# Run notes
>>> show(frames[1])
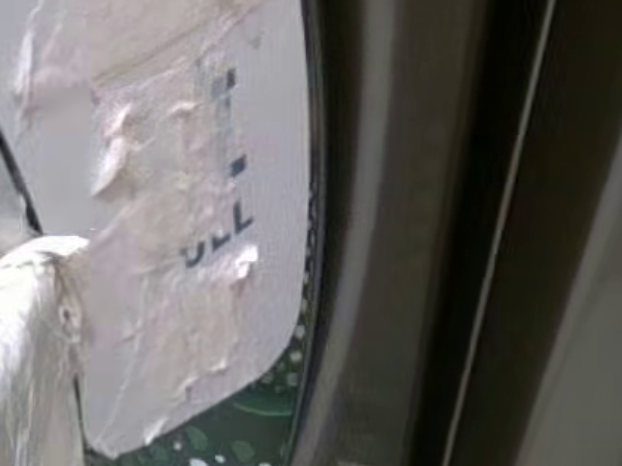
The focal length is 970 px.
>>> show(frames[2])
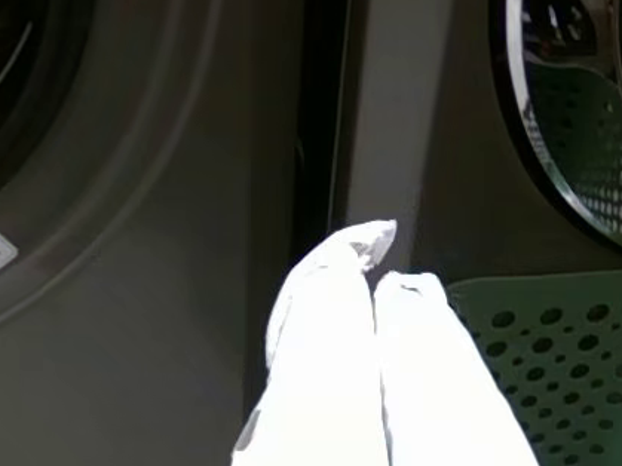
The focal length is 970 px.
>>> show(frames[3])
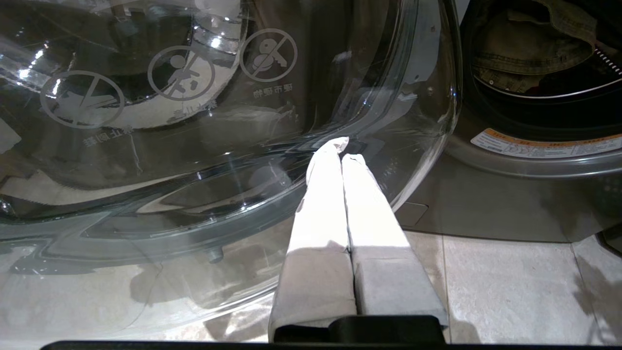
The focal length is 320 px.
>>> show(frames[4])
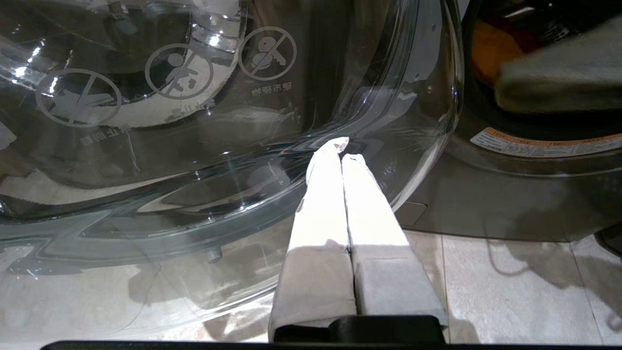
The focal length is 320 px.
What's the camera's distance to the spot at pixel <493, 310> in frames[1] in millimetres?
295

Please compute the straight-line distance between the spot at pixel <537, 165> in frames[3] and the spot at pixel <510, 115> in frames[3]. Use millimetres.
123

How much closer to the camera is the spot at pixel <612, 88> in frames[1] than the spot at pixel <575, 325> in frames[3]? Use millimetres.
446

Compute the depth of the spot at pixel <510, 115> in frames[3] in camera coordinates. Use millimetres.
507

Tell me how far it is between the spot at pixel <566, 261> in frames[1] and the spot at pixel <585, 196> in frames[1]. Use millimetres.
23

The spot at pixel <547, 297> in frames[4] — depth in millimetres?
715

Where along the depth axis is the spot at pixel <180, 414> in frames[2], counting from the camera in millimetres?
757

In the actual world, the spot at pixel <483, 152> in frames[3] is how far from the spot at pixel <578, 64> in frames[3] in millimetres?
219

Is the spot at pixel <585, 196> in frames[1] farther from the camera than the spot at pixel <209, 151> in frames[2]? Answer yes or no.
no

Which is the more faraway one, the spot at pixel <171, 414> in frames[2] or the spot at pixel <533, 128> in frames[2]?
spot at pixel <171, 414> in frames[2]

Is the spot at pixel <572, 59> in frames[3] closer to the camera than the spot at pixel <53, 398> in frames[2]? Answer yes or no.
yes

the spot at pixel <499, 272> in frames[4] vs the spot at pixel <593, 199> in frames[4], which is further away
spot at pixel <499, 272> in frames[4]

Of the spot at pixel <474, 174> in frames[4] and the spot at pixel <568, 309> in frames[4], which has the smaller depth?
spot at pixel <474, 174> in frames[4]

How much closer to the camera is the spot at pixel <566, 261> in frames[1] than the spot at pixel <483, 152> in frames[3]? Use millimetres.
272

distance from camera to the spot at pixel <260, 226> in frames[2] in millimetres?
680

